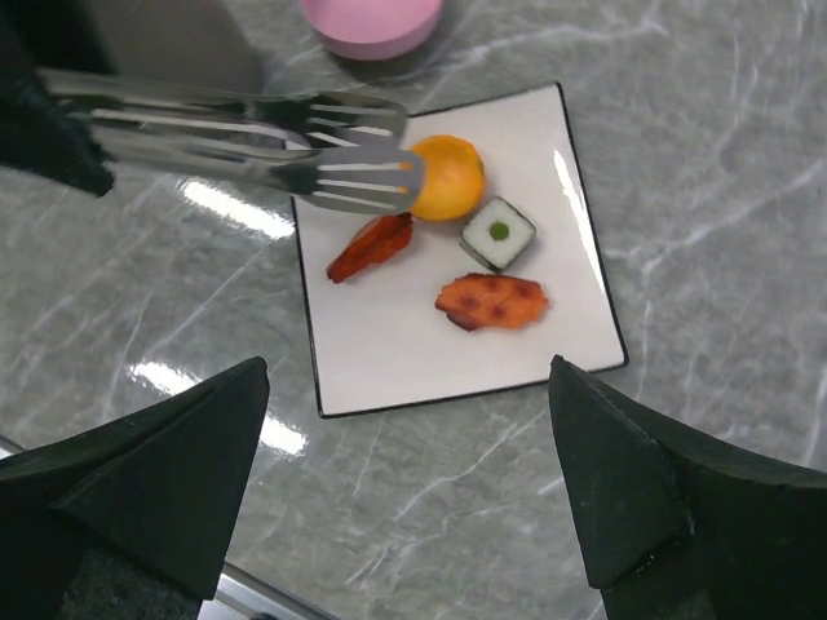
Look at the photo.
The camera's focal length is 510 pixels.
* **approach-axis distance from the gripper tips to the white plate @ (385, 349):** 5.0 inches.
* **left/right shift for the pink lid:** Left 2.0 inches.
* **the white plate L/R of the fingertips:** Left.
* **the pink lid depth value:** 16.1 inches.
